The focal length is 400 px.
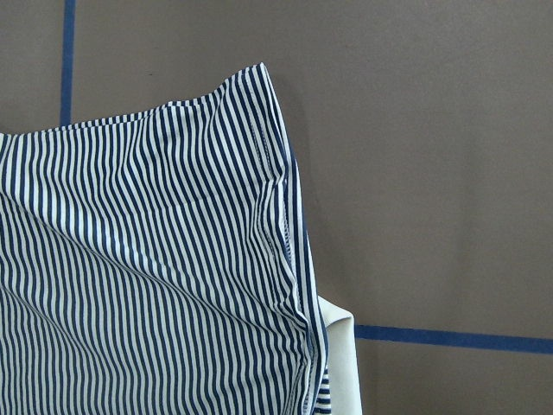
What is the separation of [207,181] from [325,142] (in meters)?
0.090

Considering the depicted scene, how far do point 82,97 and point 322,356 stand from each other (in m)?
0.272

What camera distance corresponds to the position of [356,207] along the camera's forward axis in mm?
283

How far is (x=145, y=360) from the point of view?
0.296m

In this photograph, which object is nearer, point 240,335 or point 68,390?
point 240,335

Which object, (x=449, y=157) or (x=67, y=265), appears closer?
(x=449, y=157)

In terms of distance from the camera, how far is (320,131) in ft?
0.948

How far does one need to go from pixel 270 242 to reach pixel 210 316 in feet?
0.235

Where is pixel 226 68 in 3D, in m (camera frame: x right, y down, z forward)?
(-0.038, -0.104, 0.303)

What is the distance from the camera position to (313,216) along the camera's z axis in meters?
0.288

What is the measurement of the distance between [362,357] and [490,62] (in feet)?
0.720

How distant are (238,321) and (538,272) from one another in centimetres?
20.3

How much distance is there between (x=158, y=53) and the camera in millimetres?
313

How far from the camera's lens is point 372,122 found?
28.3 centimetres

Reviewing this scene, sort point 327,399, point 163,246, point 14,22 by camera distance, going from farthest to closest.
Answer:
point 14,22, point 163,246, point 327,399

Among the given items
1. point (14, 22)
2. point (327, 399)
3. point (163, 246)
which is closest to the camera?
point (327, 399)

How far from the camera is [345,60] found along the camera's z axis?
287 millimetres

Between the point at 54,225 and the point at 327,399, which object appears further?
the point at 54,225

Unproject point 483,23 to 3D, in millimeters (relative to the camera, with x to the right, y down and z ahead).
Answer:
(140, -124, 271)

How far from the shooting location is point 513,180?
26.5 cm

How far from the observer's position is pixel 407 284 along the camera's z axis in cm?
27.5

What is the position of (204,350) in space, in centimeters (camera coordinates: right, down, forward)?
(-5.3, 10.5, 29.0)
